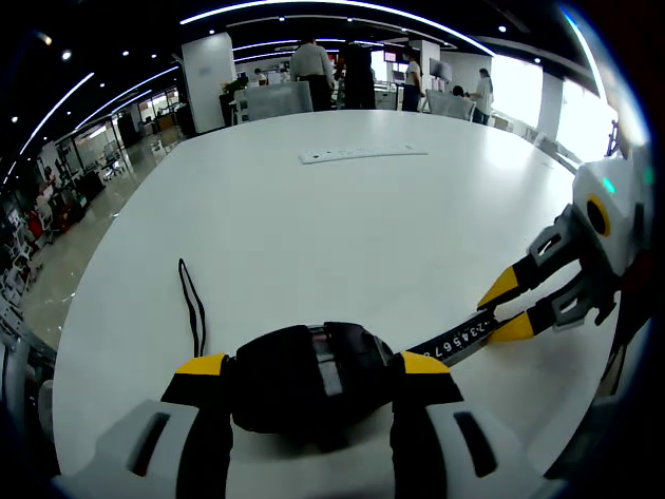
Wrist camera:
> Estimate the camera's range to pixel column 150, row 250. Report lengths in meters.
0.239 meters
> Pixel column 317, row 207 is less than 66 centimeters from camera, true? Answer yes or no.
yes
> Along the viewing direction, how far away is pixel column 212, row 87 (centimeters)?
304.5 centimeters
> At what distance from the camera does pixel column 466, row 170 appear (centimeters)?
40.8 centimeters
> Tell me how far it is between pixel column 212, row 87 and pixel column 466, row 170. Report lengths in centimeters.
482.6 centimeters
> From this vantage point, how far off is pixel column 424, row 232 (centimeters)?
25.3 centimeters
